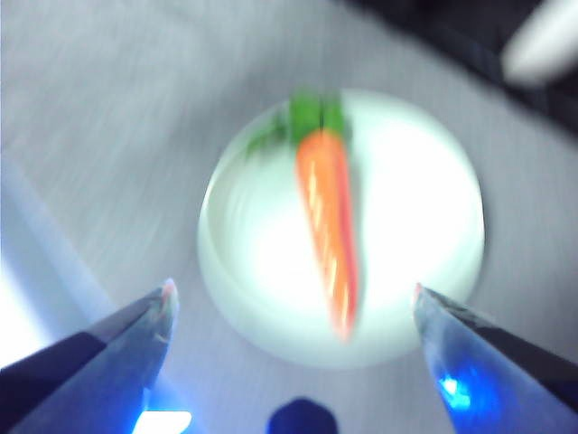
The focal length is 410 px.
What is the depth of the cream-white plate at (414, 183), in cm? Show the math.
True span ≈ 20.7 cm
Edge pixels: (202, 269), (479, 195)
Apparent span = √((479 − 202)² + (269 − 195)²) = 287 px
Depth = focal length × true span / apparent span = 410 × 20.7 / 287 = 29.6 cm
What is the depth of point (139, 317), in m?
0.09
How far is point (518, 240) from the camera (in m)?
0.29
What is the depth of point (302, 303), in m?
0.29
